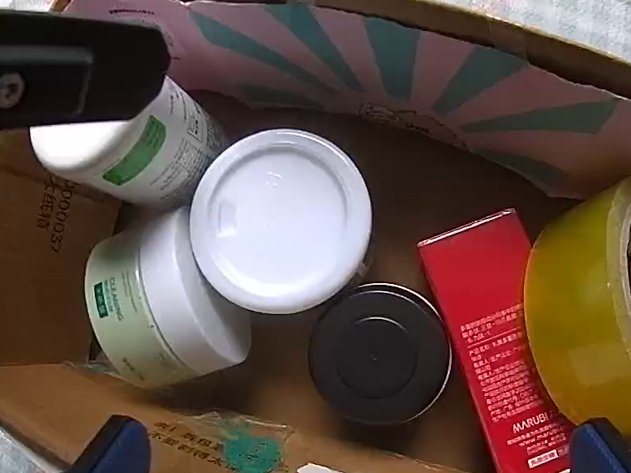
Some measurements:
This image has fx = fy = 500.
right or left: where does the black-lidded jar have to go to get to the white lid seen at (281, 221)?
Answer:
left
Which direction on screen, down or up, brings the black-lidded jar to the white lid?
Answer:
up
Is a finger opening of 10 centimeters too small for the white lid?
Answer:
Nope.
Is the black-lidded jar less broad than 2 centimeters?
Answer:
Nope.
